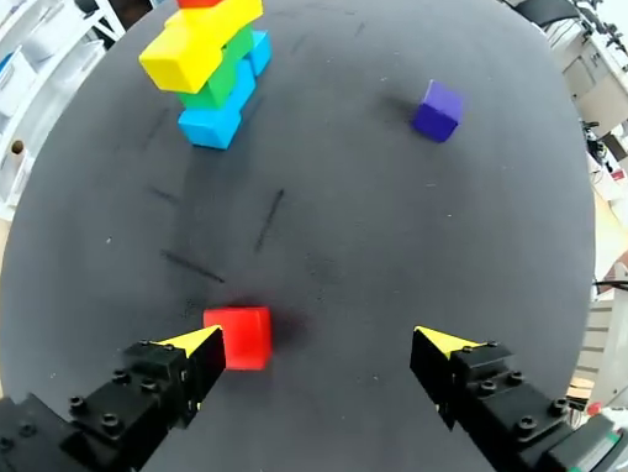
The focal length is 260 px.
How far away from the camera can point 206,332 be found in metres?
0.093

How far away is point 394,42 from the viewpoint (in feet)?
0.662

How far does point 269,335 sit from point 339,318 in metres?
0.042

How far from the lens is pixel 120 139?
17.4cm

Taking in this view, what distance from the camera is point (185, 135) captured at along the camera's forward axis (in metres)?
0.159

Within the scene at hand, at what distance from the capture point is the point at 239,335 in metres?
0.117

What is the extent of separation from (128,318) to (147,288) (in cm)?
2.9

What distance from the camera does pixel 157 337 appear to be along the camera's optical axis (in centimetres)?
14.1

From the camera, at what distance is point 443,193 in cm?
16.6

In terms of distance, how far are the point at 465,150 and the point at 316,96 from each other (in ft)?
0.415

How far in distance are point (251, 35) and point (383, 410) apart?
0.273 metres

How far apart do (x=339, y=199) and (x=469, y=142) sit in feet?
0.409

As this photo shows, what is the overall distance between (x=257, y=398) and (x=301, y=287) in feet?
0.252

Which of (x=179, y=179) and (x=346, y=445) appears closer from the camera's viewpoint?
(x=346, y=445)

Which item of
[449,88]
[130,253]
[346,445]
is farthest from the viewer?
[449,88]

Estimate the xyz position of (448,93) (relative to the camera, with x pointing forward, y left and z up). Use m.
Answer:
(0.152, -0.099, 0.105)

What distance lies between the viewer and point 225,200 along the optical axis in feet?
0.533

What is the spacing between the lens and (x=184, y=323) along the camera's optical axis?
0.145m

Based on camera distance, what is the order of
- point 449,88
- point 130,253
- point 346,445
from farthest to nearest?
point 449,88 > point 130,253 > point 346,445

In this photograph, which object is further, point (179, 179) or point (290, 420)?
point (179, 179)

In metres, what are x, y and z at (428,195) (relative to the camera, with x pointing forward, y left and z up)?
(0.166, -0.079, 0.028)

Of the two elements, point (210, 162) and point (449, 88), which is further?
point (449, 88)

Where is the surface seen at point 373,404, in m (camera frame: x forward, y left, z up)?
(0.135, -0.037, -0.106)
